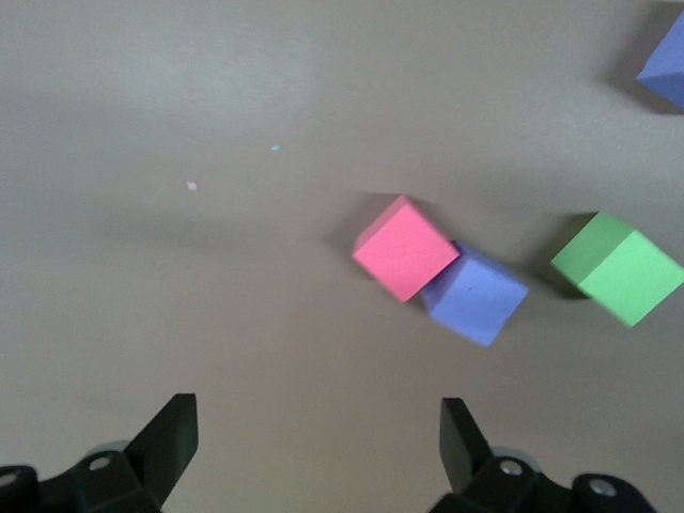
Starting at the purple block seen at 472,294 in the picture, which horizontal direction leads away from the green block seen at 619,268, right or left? left
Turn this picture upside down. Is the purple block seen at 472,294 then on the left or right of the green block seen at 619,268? right
